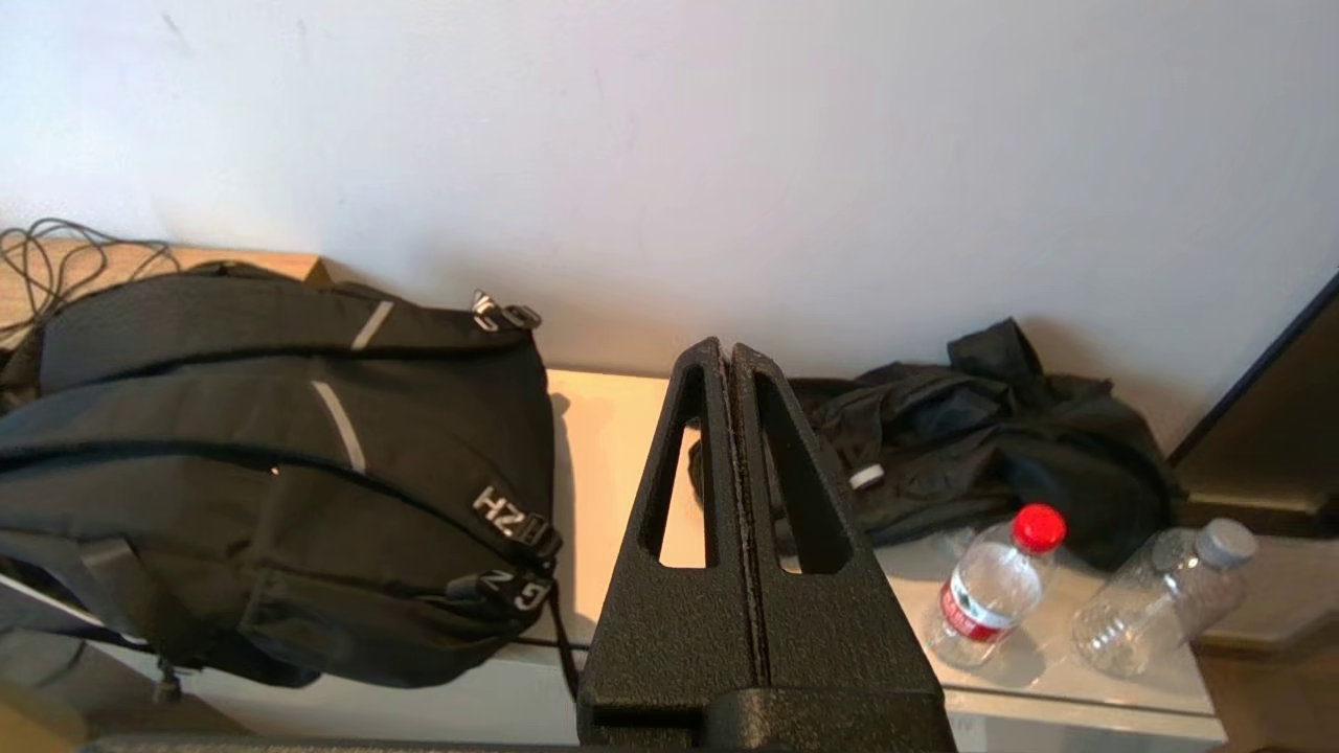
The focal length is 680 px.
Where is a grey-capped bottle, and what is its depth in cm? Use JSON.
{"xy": [1160, 595], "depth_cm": 54.0}
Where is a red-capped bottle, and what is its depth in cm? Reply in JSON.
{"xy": [995, 591], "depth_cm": 52.5}
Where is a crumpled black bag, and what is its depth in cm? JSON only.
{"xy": [1004, 440], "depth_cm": 61.6}
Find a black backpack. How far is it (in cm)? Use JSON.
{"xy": [262, 460], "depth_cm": 46.6}
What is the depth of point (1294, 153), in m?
0.56
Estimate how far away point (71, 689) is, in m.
1.13
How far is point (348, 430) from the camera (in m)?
0.48
